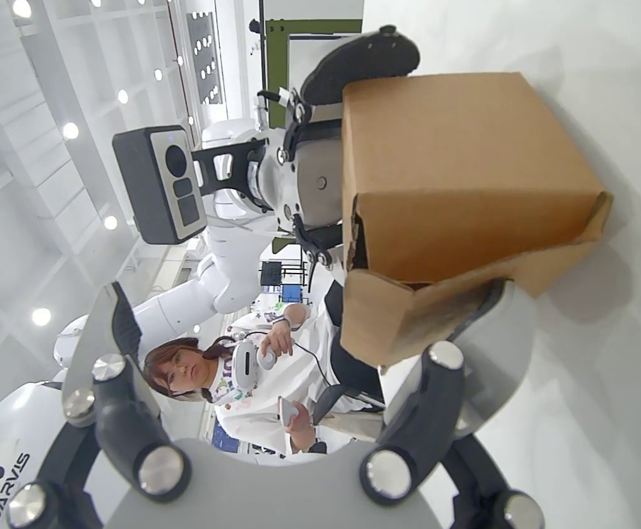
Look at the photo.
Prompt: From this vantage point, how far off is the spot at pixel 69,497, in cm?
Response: The spot at pixel 69,497 is at a depth of 5.8 cm.

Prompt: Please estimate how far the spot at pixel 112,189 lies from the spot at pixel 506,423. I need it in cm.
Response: A straight line from the spot at pixel 112,189 to the spot at pixel 506,423 would be 602.2 cm long.

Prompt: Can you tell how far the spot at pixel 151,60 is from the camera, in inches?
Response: The distance between the lens and the spot at pixel 151,60 is 215.9 in.

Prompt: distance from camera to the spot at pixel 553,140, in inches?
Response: The spot at pixel 553,140 is at a depth of 4.4 in.

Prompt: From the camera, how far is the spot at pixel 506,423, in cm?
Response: In this image, the depth of the spot at pixel 506,423 is roughly 16.9 cm.

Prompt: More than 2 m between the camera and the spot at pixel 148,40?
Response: Yes.

